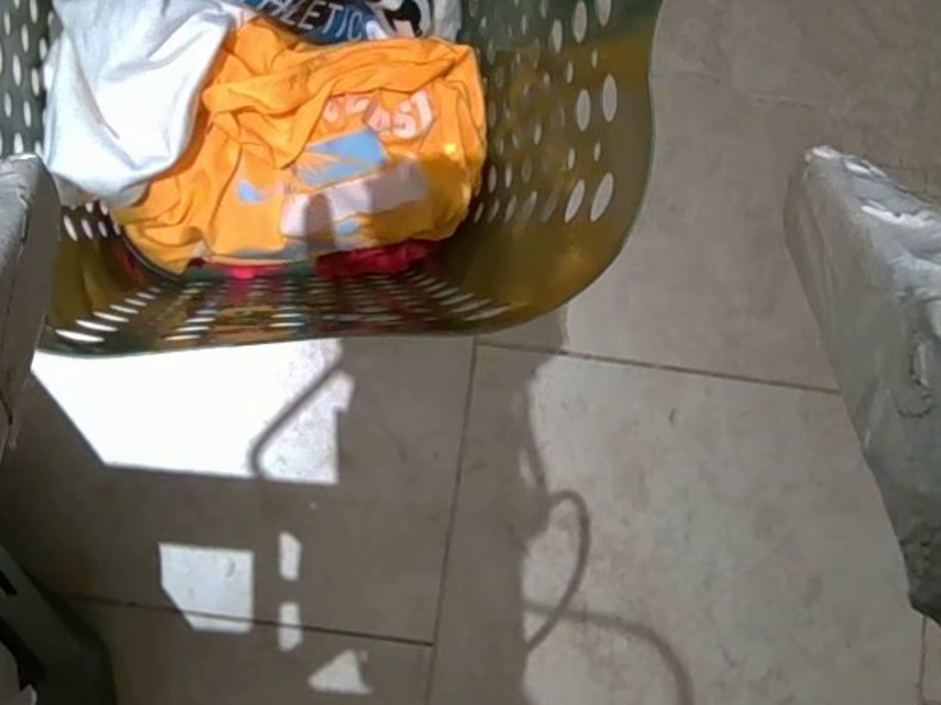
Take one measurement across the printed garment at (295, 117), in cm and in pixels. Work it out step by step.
Physical span ≈ 12.0 cm
Opposite edges: (290, 34), (304, 258)
Span in the image = √((304 − 290)² + (258 − 34)²) = 224 px
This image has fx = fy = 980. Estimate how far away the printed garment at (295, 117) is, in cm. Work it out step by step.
Distance from the camera = focal length × physical span ÷ span in the image = 980 × 12.0 ÷ 224 = 52.5 cm
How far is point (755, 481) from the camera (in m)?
0.660
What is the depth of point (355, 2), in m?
0.508
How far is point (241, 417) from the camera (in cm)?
64.3
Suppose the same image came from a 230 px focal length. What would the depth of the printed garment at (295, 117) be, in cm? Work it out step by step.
Distance from the camera = focal length × physical span ÷ span in the image = 230 × 12.0 ÷ 224 = 12.3 cm
